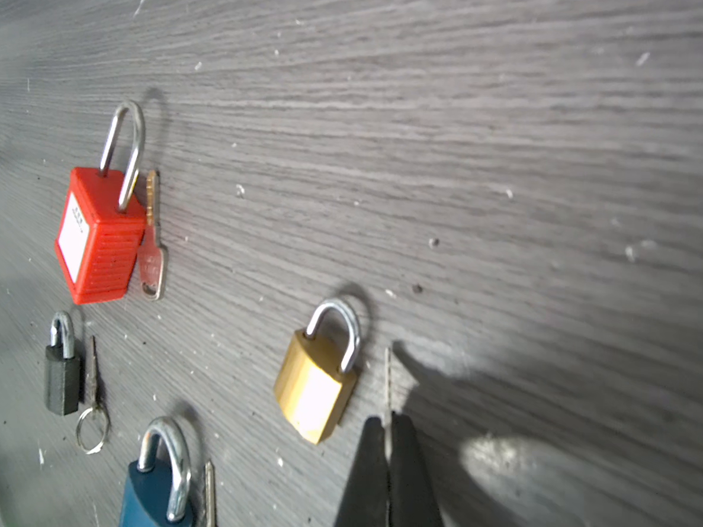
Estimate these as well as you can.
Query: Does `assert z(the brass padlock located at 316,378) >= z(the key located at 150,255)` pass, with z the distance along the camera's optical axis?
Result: no
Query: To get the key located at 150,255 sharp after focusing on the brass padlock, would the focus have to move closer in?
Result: no
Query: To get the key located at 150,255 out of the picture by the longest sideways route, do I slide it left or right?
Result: right
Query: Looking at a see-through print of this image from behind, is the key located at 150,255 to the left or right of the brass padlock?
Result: right
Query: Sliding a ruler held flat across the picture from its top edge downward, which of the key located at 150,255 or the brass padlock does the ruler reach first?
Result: the key
